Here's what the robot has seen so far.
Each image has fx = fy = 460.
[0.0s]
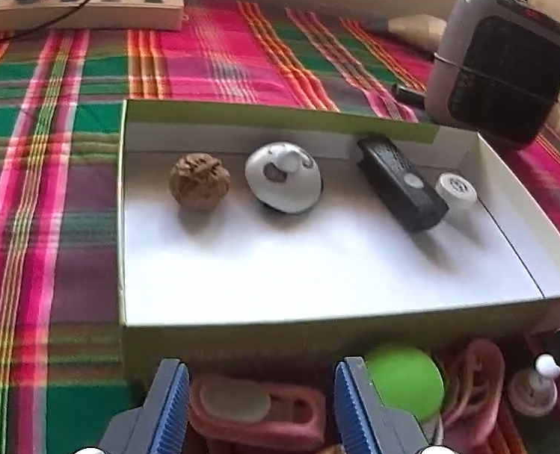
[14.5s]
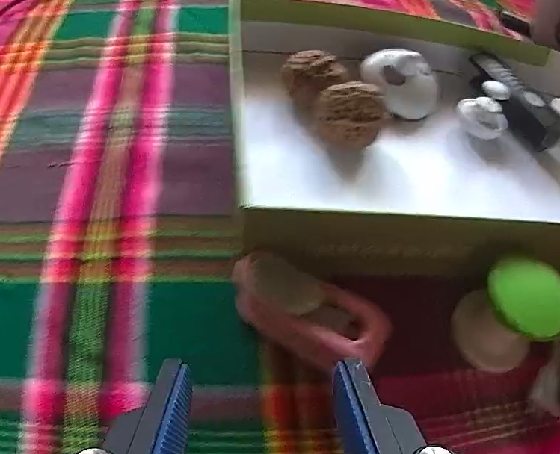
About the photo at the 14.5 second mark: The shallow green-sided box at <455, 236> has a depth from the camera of one hundred forty-three millimetres.
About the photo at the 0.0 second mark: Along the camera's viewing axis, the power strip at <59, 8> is three hundred fifty-nine millimetres out.
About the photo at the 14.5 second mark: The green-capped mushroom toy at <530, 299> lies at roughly one hundred thirty-two millimetres from the camera.
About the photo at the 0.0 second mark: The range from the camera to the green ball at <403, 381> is one hundred fifty millimetres.
